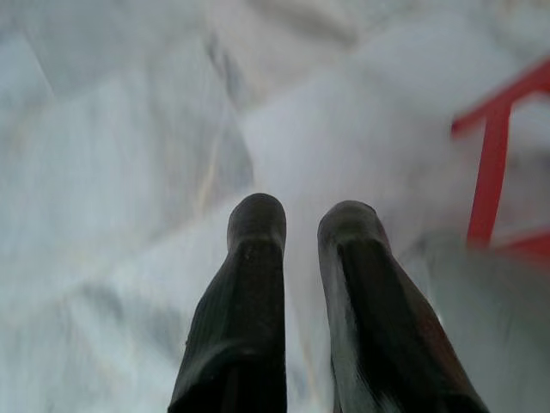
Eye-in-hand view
(1) Guess how far the surface at (x=128, y=280) is from the lens.
Solution: Roughly 564 millimetres
(2) What's the distance from my viewpoint to the surface at (x=290, y=165)?
Solution: Roughly 602 millimetres
(3) camera to the surface at (x=327, y=175) distance pls
Solution: Roughly 596 millimetres
(4) How far is the surface at (x=52, y=352) from where the picture was taken?
Solution: Roughly 541 millimetres
(5) Under 400 millimetres from the camera, the surface at (x=123, y=132)? (yes/no)
Solution: No
(6) Between the surface at (x=52, y=352) and the surface at (x=123, y=132), how far is it?
Solution: Roughly 375 millimetres
